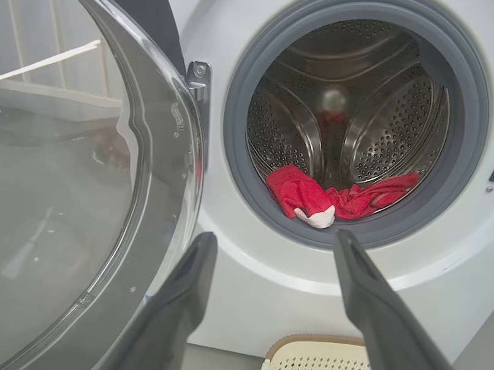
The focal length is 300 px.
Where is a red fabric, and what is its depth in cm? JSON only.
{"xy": [296, 190], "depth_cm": 50.2}
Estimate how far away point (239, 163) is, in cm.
42.6
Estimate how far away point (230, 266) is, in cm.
49.0
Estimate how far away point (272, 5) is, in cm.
33.1
